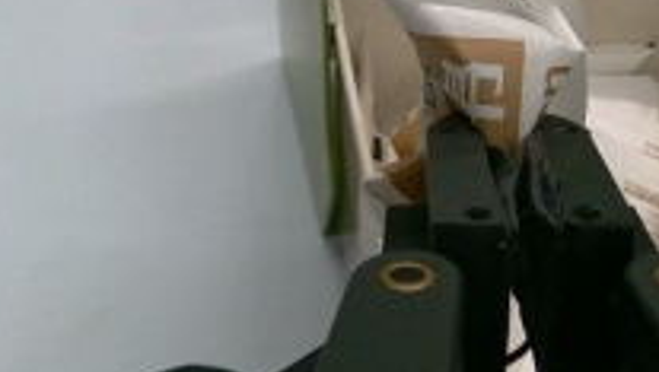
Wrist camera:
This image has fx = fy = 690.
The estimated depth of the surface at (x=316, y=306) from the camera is 26.0 cm.
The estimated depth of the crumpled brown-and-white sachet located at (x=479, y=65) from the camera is 10.6 cm.
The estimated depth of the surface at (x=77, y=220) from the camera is 28.9 cm.
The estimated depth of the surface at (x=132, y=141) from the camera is 31.8 cm.
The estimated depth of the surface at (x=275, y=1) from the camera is 38.6 cm.
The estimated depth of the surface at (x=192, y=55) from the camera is 35.6 cm.
